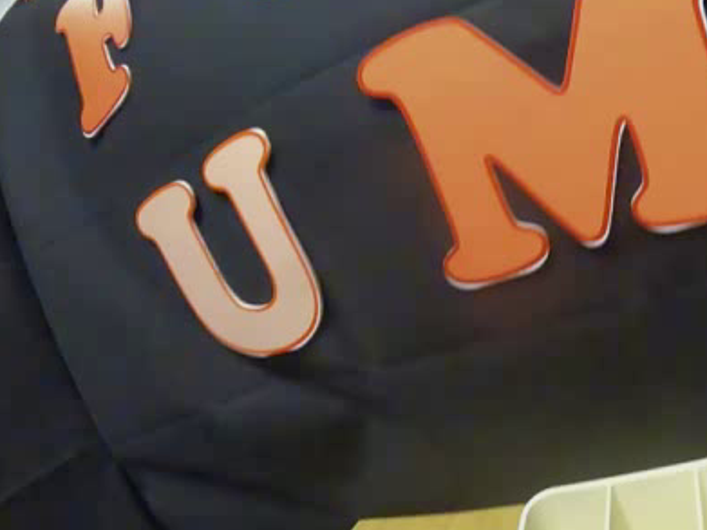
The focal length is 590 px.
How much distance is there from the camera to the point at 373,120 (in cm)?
60.0

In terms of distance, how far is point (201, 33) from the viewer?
26.62 inches

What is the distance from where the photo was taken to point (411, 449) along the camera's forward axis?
727mm

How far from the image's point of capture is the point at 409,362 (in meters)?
0.672

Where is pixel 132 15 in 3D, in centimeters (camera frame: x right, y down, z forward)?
(-34.7, -39.2, 71.8)

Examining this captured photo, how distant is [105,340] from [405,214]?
53.9cm

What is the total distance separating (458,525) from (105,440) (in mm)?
622

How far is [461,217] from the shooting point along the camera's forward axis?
0.579 metres

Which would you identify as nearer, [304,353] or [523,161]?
[523,161]

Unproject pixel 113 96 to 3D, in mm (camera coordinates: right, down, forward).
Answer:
(-363, -268, 755)

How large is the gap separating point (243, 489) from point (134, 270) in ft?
1.315

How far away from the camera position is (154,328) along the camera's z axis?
32.05 inches

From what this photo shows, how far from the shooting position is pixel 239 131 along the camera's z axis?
0.681 meters

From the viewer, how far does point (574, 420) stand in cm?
60.8

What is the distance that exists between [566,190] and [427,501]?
0.523m

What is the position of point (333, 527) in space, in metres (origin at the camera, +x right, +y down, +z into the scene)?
(-0.056, 0.442, 0.811)

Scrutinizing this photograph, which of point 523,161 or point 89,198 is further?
point 89,198

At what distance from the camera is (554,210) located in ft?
1.753

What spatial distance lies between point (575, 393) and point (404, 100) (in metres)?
0.404

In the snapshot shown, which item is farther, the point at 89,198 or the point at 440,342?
the point at 89,198

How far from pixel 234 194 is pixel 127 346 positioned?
32.9cm
